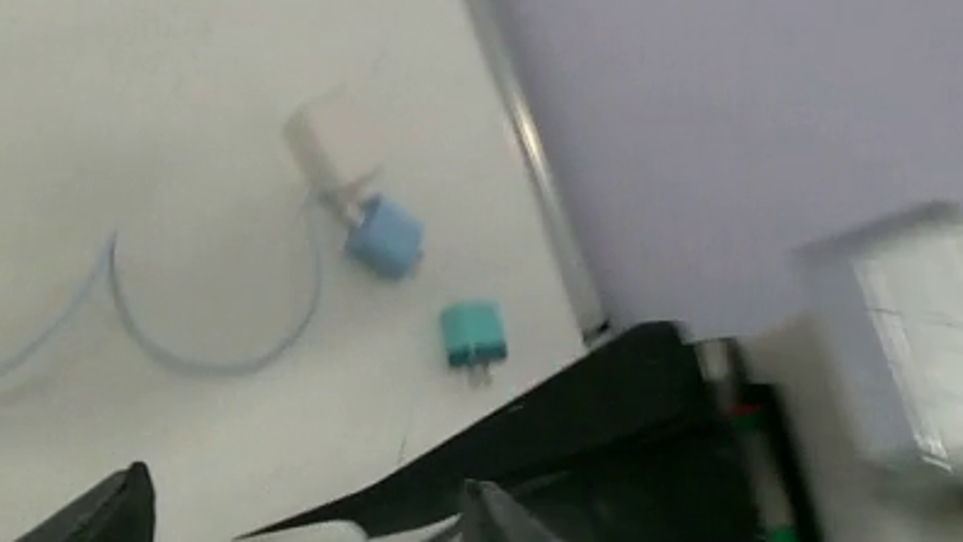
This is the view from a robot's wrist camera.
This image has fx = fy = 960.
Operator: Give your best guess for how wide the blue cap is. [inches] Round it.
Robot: 2
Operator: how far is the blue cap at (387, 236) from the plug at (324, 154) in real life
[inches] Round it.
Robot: 3
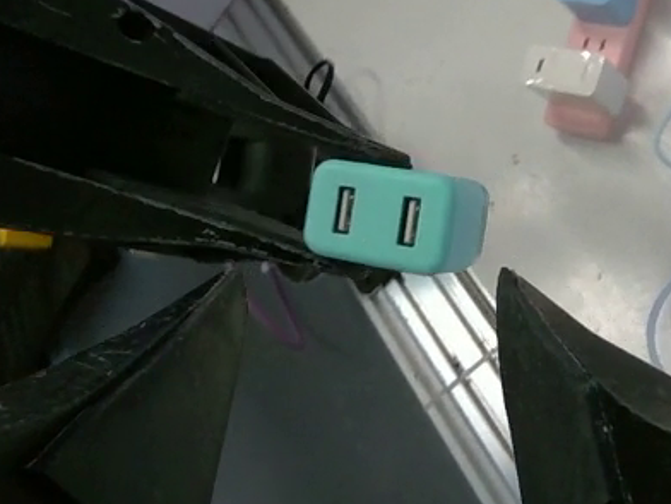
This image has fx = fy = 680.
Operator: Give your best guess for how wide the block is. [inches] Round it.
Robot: 1
